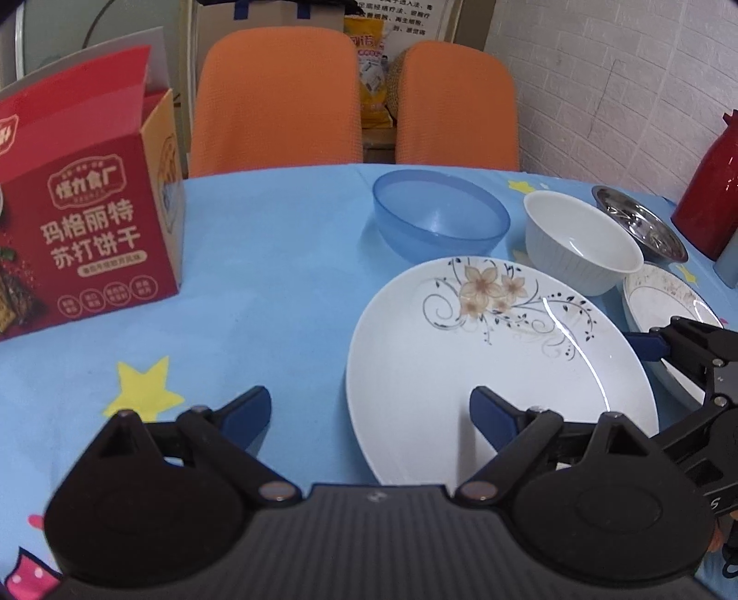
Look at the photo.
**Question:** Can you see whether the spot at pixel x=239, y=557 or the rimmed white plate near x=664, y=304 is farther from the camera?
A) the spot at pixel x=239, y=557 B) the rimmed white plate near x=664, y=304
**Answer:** B)

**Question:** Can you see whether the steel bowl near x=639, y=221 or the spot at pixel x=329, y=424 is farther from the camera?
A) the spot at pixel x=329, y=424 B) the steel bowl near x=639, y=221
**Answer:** B)

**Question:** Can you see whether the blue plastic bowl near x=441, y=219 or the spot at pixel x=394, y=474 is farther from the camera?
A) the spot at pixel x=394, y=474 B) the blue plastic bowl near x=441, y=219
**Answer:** B)

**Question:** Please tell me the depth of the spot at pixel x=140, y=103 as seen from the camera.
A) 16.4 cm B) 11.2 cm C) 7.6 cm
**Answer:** B)

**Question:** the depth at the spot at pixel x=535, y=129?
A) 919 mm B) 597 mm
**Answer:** A)

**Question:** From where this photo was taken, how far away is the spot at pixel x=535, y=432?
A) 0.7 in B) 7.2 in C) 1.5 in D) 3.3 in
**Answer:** D)

